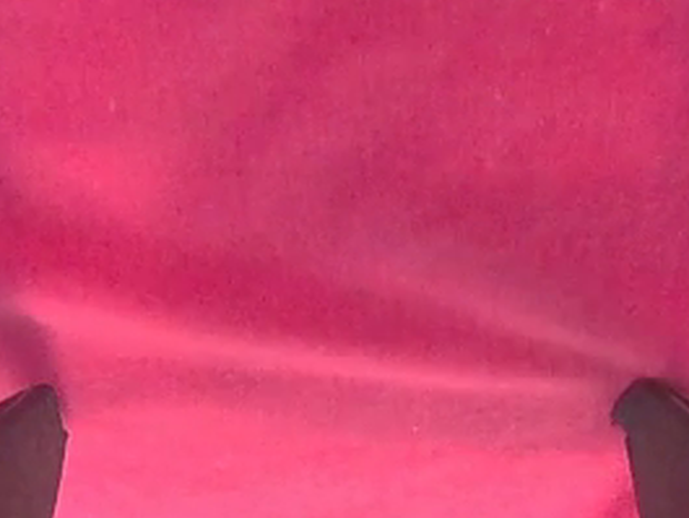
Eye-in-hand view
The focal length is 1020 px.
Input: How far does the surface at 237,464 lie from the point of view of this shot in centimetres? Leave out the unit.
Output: 15.6
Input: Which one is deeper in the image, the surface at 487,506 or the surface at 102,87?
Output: surface at 487,506
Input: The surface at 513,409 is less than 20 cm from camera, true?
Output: yes
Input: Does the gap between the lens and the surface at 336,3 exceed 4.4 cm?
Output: yes
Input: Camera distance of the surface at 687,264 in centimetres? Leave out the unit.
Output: 12.7
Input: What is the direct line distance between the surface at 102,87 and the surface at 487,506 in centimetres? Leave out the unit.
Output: 8.8
